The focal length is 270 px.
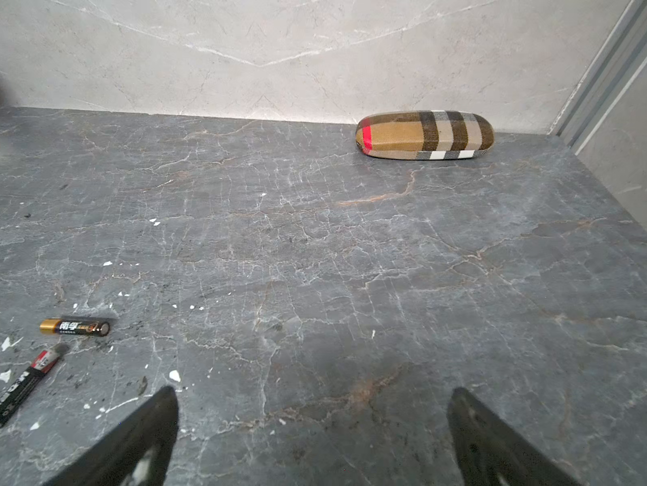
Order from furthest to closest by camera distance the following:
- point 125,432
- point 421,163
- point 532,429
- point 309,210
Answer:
point 421,163
point 309,210
point 532,429
point 125,432

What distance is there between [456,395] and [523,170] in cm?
33.1

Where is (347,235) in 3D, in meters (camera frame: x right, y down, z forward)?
(0.022, -0.006, 0.256)

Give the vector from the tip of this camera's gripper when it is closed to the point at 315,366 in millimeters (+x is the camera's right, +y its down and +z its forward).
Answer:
(-2, 26, 86)

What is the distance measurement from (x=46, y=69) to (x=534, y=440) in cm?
70.0

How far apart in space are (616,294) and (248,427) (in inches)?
11.43

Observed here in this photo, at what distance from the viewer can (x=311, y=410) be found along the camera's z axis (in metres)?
0.164

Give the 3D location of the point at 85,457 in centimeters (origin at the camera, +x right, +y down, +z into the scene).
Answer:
(-5.5, 4.6, 6.1)

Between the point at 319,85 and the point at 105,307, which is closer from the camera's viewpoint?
the point at 105,307

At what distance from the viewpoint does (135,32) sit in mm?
366

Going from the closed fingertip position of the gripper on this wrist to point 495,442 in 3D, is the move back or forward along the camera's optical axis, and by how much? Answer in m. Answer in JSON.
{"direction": "back", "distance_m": 0.023}

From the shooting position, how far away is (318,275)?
0.227 meters

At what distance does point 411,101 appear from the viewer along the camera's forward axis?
40.6 cm

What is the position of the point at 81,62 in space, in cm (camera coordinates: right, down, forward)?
(-36.3, -25.4, 39.6)

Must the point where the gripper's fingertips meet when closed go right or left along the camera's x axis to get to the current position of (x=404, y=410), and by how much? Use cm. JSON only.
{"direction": "right", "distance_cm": 5.3}

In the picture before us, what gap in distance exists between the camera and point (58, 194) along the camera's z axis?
0.286 meters

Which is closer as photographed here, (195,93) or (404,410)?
(404,410)

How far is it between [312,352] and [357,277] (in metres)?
0.069

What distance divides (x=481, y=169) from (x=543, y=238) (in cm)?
10.6

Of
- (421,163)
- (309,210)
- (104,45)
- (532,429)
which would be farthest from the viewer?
(104,45)

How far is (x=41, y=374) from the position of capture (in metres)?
0.168

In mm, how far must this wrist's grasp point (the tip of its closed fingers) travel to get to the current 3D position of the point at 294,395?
85

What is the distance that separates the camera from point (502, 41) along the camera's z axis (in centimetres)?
35.1

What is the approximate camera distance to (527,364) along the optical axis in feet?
0.608

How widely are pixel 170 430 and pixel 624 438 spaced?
0.784 ft

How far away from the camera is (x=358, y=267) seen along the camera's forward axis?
233 mm

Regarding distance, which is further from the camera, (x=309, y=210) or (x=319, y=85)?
(x=319, y=85)
